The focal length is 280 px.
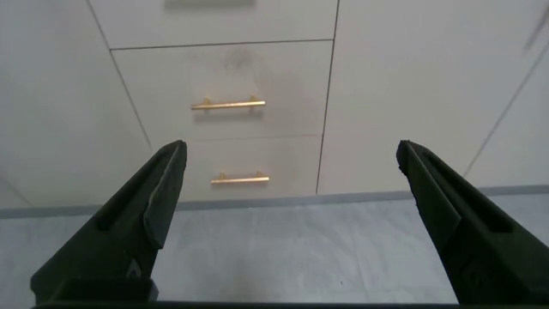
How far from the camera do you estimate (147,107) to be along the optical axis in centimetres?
58.0

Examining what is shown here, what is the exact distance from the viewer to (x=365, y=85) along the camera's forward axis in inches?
23.00

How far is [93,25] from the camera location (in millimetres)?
457

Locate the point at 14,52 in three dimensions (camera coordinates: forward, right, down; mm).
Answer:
(483, -451, -173)

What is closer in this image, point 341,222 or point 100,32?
point 100,32

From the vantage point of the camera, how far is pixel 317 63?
539mm

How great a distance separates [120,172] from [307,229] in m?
0.52

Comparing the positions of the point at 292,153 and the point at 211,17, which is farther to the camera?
the point at 292,153

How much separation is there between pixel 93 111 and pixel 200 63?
0.26 meters

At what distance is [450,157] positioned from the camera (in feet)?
2.46

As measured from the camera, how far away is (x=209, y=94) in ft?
1.86

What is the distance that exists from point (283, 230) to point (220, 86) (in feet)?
1.45

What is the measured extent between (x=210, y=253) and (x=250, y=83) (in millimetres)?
472

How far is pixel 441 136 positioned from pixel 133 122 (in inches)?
28.92

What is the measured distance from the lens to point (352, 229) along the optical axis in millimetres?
782

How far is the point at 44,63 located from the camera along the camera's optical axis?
19.66 inches

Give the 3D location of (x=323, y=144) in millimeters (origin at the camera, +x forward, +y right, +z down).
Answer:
(696, 123, -20)

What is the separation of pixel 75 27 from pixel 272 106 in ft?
1.22

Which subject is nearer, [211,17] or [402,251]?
[211,17]

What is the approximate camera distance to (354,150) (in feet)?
2.36

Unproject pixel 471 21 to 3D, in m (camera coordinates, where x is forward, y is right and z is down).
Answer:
(0.503, 0.355, -0.235)
